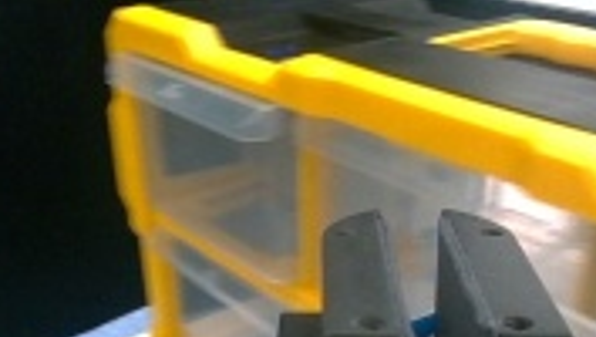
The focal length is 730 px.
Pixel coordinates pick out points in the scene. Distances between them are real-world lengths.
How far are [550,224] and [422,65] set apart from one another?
8.2 centimetres

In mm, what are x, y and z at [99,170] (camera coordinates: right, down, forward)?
(-359, 6, 1367)

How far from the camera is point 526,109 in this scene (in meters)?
0.22

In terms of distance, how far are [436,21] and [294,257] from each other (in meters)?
0.14

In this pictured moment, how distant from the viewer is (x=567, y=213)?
19.9cm

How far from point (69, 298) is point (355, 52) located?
4.089 ft

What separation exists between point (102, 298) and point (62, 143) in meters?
0.33

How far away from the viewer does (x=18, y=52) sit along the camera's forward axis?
1.22m

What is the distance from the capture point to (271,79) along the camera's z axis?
0.921 feet

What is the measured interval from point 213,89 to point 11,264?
44.77 inches

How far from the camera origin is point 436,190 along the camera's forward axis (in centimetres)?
23.6

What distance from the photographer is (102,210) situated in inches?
54.99

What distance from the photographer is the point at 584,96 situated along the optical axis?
0.754 feet

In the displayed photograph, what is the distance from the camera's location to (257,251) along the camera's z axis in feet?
1.07

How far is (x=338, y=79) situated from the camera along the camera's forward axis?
254mm

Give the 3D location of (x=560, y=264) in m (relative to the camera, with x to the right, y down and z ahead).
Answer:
(0.076, 0.028, 0.205)

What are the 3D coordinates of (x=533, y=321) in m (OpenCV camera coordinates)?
(0.026, 0.017, 0.079)
